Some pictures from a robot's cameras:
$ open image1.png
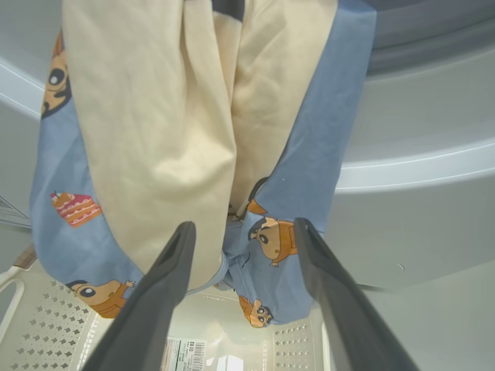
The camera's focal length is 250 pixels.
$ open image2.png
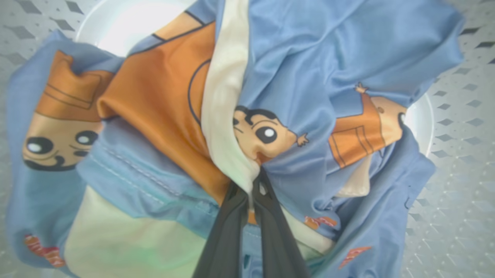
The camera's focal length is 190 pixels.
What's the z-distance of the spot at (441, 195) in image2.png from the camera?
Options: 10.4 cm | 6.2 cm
10.4 cm
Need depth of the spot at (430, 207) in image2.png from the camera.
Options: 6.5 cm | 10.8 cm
10.8 cm
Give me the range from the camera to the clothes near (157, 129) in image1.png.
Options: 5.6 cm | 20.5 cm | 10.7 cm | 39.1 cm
10.7 cm
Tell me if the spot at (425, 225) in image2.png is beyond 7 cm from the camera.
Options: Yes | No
Yes
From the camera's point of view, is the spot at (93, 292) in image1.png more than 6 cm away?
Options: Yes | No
Yes
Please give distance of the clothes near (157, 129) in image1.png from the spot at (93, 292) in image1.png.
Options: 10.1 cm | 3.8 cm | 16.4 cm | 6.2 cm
10.1 cm
